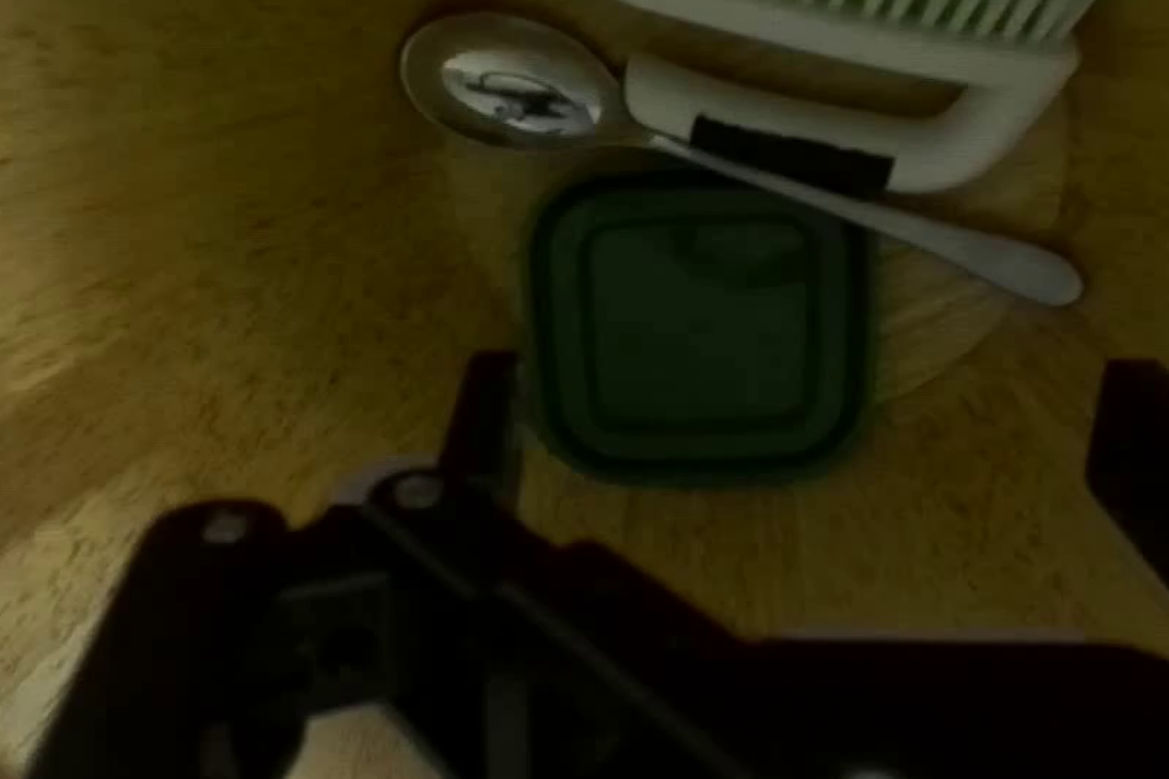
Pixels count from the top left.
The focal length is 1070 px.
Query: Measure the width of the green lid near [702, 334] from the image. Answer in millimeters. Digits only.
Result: 90
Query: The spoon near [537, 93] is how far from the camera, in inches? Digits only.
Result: 10.1
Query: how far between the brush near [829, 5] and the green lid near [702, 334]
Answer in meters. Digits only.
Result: 0.093
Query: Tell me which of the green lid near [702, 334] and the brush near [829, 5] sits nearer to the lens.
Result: brush
